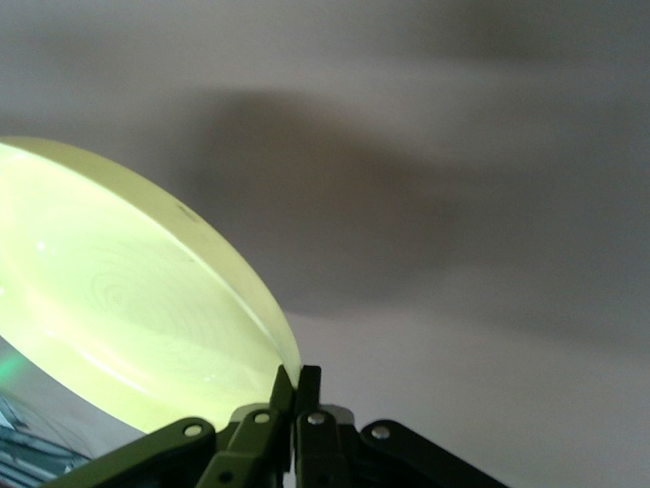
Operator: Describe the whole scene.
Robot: A round, shallow yellow-green dish is held by its edge between the tips of a black gripper with visible screws. Behind it is a blurry grey surface with soft dark shadows. Part of some bluish-grey, cluttered structure shows in the bottom left corner, with a faint green glow above it.
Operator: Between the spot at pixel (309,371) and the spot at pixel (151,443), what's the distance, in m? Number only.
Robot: 0.062
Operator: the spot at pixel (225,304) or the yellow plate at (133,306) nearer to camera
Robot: spot at pixel (225,304)
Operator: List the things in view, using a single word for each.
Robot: Dish, gripper, screws, shadows
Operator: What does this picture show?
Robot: A black gripper is pinching the rim of a pale yellow-green, plate-like dish against a plain grey background.
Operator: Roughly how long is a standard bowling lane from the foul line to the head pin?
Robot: It is about 18 metres, or 60 feet, long.
